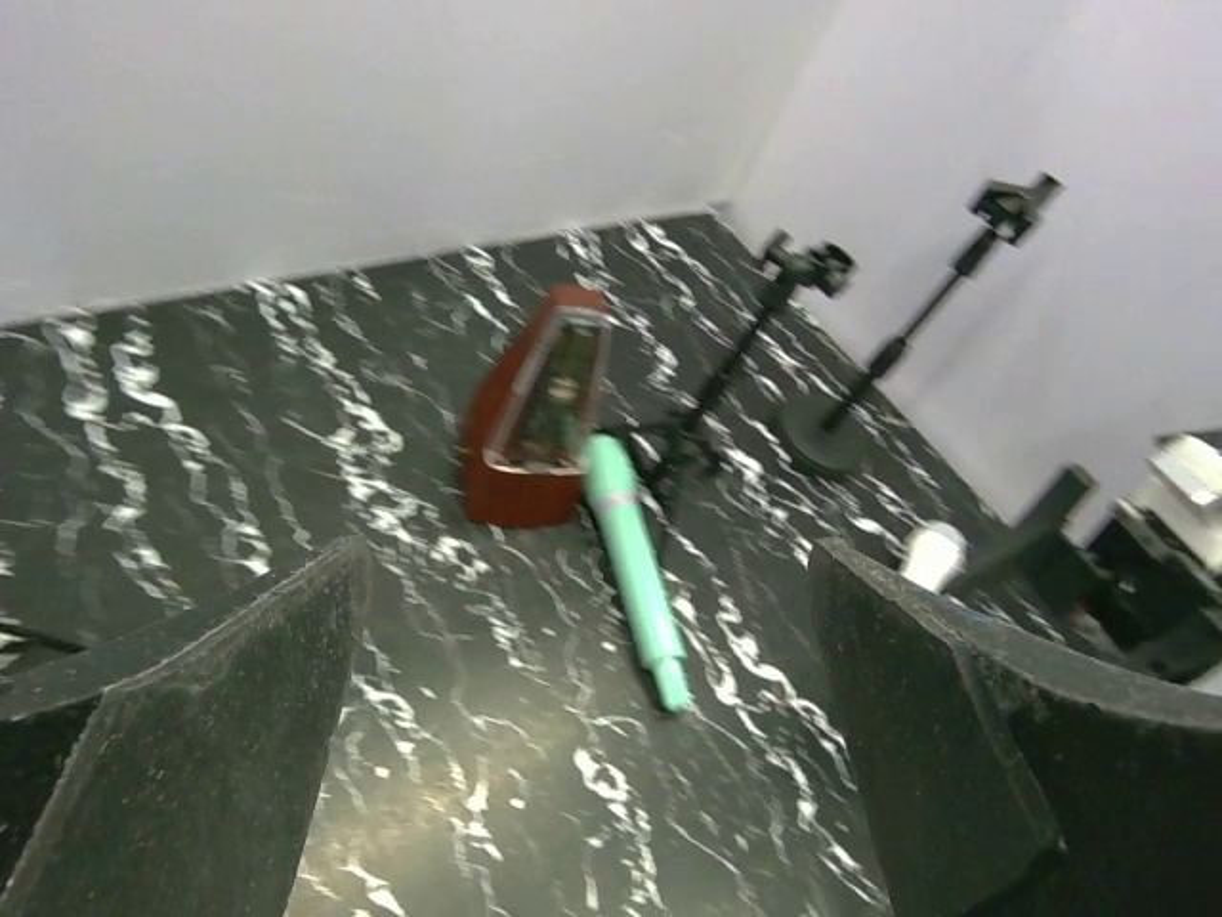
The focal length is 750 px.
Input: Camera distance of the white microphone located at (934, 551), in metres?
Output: 0.705 m
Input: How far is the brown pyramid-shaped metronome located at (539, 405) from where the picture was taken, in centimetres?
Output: 54.2 cm
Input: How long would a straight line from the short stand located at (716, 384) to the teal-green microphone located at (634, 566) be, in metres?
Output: 0.156 m
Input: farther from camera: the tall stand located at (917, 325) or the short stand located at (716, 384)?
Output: the tall stand
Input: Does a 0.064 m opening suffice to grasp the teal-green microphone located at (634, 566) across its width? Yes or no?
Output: yes
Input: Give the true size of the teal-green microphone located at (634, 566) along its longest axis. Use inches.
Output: 9.5 in
